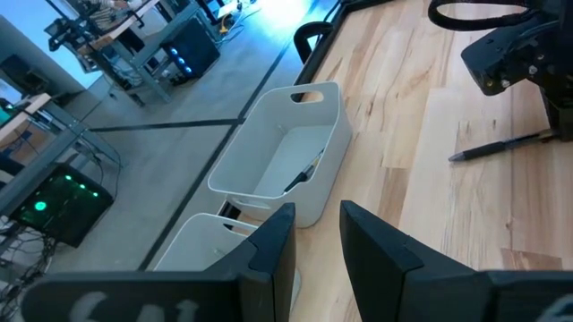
Prompt: What's the remaining forward stroke to the black pen @ (546, 135)? (Unit: millimeters) Tell me briefly.
Response: 195 millimeters along the approach axis.

Prompt: left or right of the jaws: the black pen @ (546, 135)
Tell me briefly.
Response: From what I can see, right.

